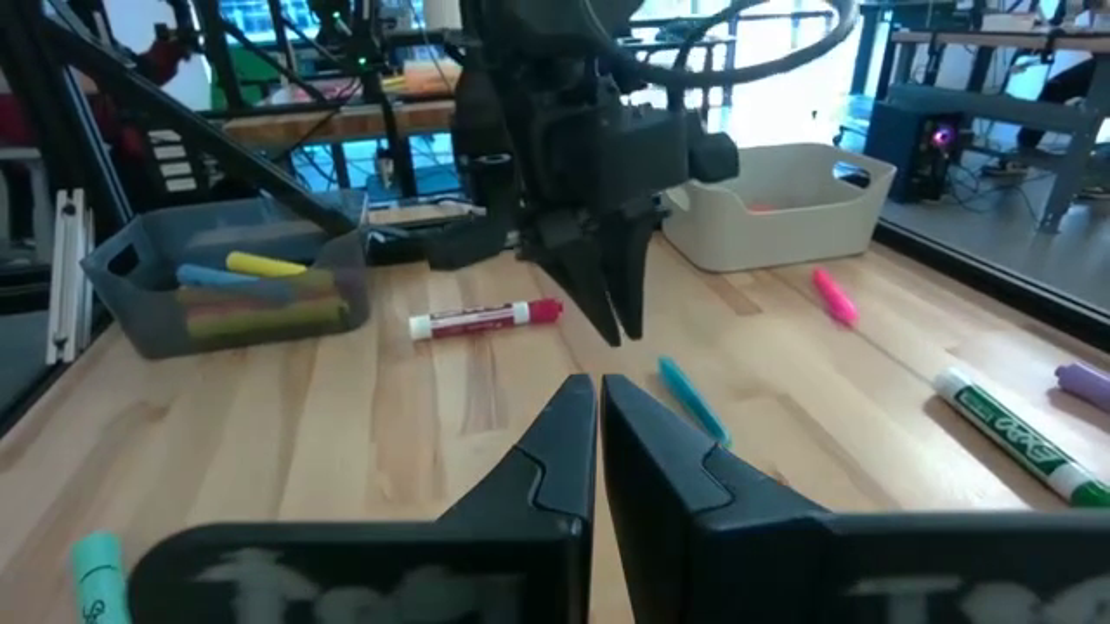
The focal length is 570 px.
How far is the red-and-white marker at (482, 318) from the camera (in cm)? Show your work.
Actual size ≈ 12.0 cm
Endpoints: (409, 329), (562, 308)
Size in the image = sqrt((562 - 409)^2 + (329 - 308)^2) = 154 px
Depth = focal length * actual size / size in the image = 570 * 12.0 / 154 = 44.4 cm
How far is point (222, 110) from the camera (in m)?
1.473
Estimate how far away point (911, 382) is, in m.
0.366
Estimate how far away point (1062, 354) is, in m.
0.385
